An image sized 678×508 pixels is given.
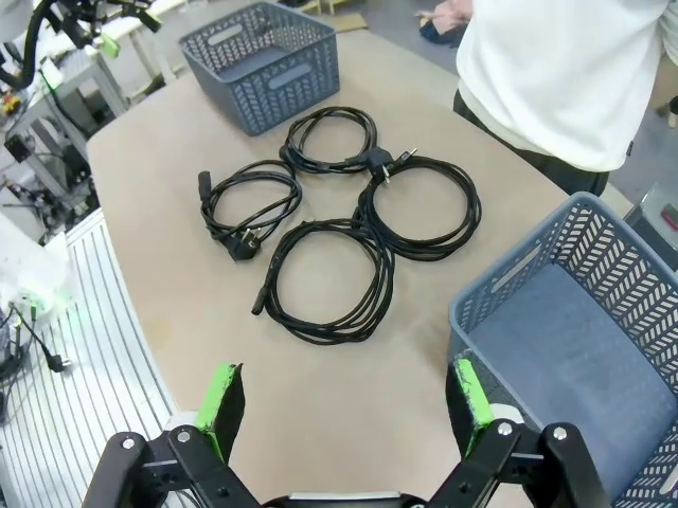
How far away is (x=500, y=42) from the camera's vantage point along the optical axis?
466mm

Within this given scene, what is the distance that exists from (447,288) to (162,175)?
1.710ft

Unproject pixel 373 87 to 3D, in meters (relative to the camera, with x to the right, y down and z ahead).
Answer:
(0.065, -0.330, 0.671)

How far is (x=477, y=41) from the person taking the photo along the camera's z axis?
0.509 metres

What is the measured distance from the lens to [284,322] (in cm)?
43.8

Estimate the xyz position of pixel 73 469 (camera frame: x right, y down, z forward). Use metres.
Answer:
(-0.491, 0.384, 0.511)

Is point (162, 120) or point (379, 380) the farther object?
point (162, 120)

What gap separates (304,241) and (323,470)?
0.952 ft

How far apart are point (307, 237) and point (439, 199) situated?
189 millimetres

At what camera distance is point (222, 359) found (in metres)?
0.444

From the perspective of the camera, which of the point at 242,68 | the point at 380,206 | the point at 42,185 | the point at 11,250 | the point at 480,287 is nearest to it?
the point at 480,287

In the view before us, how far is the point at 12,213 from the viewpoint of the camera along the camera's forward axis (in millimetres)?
1595

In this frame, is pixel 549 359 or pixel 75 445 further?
pixel 75 445

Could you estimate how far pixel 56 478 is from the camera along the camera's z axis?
0.500 meters

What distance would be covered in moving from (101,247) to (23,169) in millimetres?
1697

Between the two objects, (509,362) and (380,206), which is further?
(380,206)

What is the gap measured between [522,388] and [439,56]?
8.156 ft

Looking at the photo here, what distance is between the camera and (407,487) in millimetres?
342

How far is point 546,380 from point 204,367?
1.320 ft

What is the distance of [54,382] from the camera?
23.75 inches

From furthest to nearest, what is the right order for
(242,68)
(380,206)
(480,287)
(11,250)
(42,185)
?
(42,185) > (242,68) > (11,250) > (380,206) > (480,287)

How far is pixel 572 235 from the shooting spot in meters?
0.390

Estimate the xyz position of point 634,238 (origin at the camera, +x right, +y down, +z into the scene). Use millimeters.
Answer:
(301, -24, 309)
